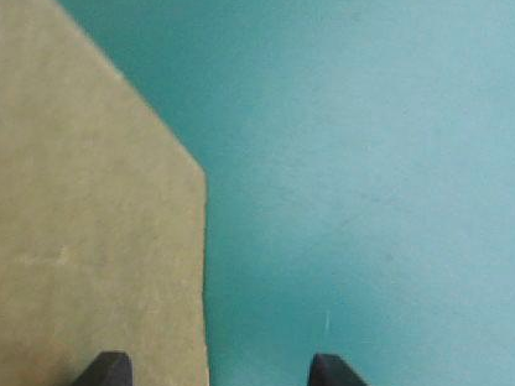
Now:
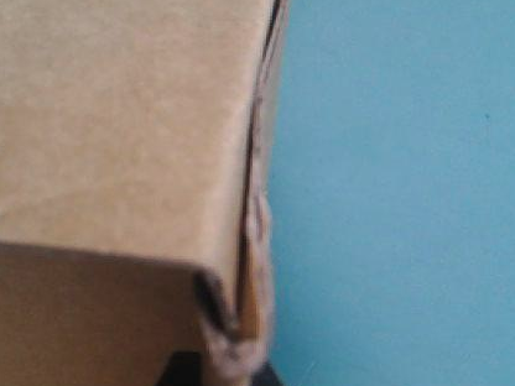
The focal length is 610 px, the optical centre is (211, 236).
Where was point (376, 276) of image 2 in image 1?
[488, 236]
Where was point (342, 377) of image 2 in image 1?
[432, 329]
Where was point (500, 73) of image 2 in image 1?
out of view
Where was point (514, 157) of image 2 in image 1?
out of view
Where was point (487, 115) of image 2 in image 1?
out of view
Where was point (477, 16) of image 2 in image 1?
out of view
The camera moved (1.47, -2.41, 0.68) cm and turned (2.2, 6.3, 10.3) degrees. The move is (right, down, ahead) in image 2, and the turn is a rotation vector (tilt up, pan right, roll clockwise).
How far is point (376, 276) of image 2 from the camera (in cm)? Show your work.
In image 1: (488, 236)
Lens distortion: small
With the camera's turn undone = (488, 236) rotated by (-2.2, -6.3, -10.3) degrees = (409, 217)
Parallax in y = 217 - 276 = -59 px
Pixels from centre = 217 - 236 = -19 px
Depth = (focal length * move down - pixels from centre * move ahead) / parallax = (610 * (-2.41) - (-19) * 0.68) / (-59) = (-1470.1 - (-12.92)) / (-59) = -1457.18 / (-59) = 24.7 cm
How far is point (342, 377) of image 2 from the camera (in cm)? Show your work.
In image 1: (432, 329)
Lens distortion: small
With the camera's turn undone = (432, 329) rotated by (-2.2, -6.3, -10.3) degrees = (375, 315)
Parallax in y = 315 - 377 = -62 px
Pixels from centre = 315 - 236 = 79 px
Depth = (focal length * move down - pixels from centre * move ahead) / parallax = (610 * (-2.41) - 79 * 0.68) / (-62) = (-1470.1 - 53.72) / (-62) = -1523.82 / (-62) = 24.6 cm
